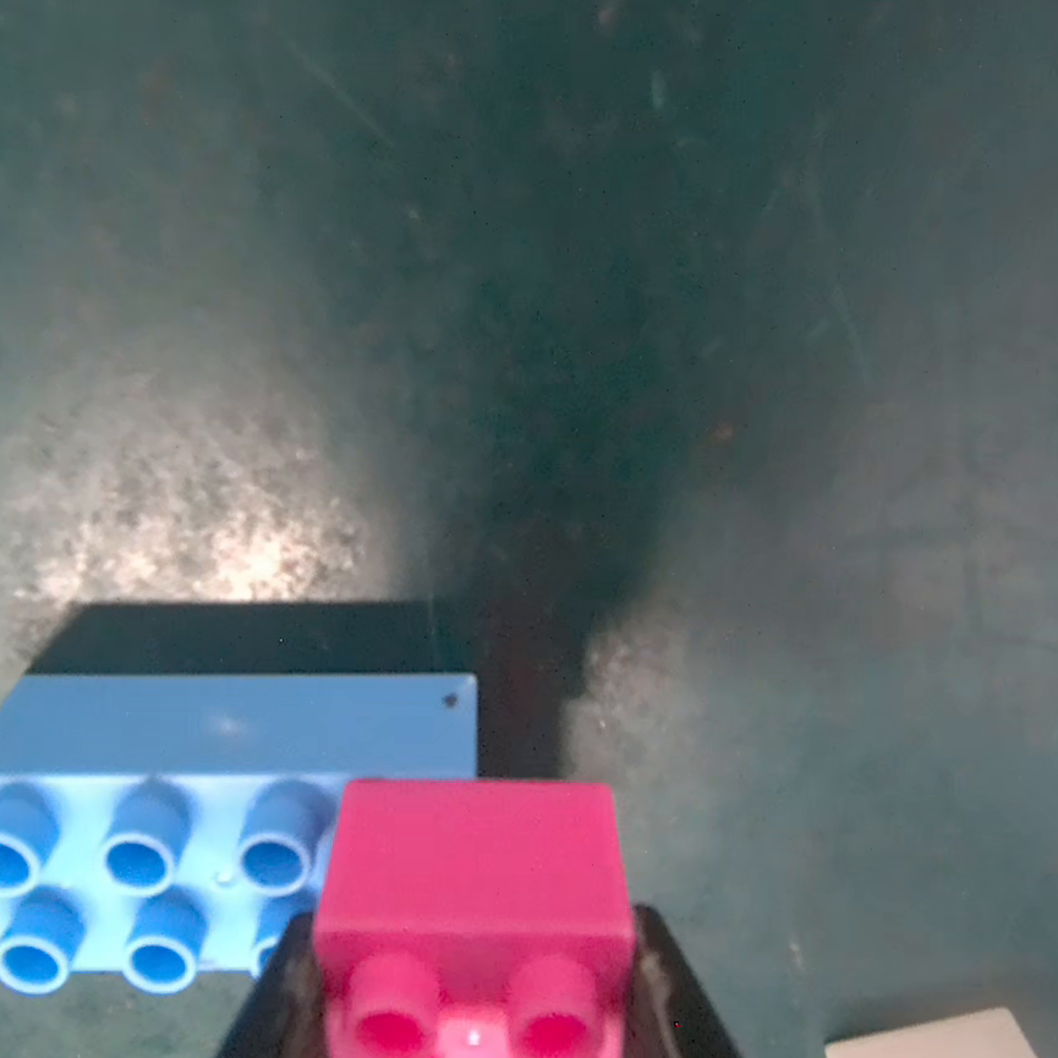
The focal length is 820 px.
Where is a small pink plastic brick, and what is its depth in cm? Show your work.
Location: (471, 926)
Edge pixels: (324, 974), (627, 983)
Size in pixels = sqrt((627 - 324)**2 + (983 - 974)**2) = 303 px
Physical size ~ 3.0 cm
Distance = focal length * physical size / size in pixels = 820 * 3.0 / 303 = 8.1 cm
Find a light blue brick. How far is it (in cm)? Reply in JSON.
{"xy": [136, 794], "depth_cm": 10.0}
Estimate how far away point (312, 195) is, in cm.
9.1
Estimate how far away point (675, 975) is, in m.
0.083
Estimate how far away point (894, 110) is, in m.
0.087
